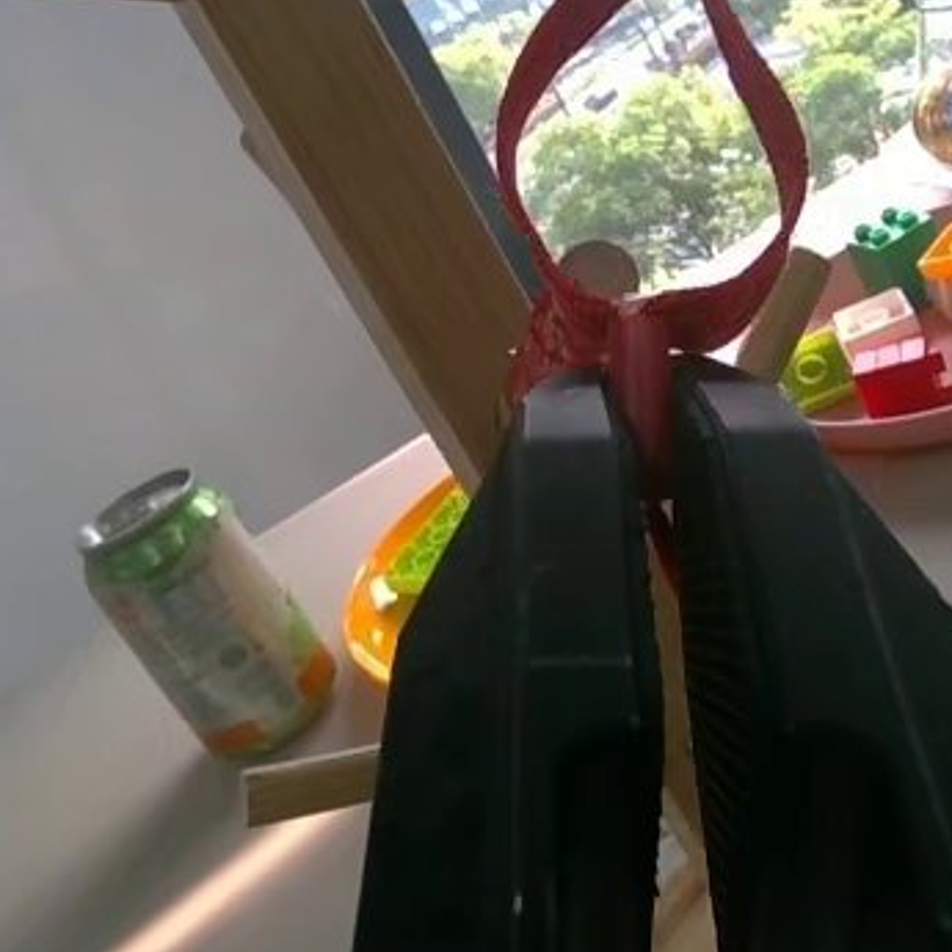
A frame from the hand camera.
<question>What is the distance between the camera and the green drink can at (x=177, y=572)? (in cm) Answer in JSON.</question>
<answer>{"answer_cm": 42.9}</answer>
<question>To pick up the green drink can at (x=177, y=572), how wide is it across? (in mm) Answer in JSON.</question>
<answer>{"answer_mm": 60}</answer>
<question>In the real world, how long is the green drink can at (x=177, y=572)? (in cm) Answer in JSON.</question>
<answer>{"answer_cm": 12.2}</answer>
